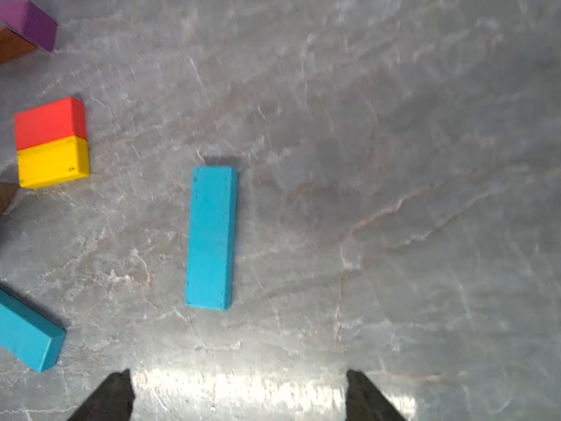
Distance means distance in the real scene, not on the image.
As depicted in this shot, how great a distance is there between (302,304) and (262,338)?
0.116ft

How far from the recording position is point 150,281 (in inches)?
8.85

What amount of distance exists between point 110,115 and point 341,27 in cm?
18.3

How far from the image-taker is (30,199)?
241 millimetres

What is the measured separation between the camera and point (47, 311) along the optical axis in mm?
233

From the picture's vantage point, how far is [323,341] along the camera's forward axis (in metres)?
0.210

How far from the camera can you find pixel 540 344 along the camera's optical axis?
0.199m

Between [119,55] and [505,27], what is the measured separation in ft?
0.864

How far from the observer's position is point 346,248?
8.37 inches

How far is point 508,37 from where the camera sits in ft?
0.697

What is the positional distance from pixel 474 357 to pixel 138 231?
0.757 feet

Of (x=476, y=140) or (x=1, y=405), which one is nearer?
(x=476, y=140)

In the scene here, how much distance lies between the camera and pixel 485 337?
0.662ft

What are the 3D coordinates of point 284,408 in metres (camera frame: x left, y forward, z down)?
(-0.001, 0.210, 0.122)

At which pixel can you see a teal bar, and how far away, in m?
[212, 238], 0.208 m

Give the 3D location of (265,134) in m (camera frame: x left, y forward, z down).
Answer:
(0.012, 0.223, -0.050)
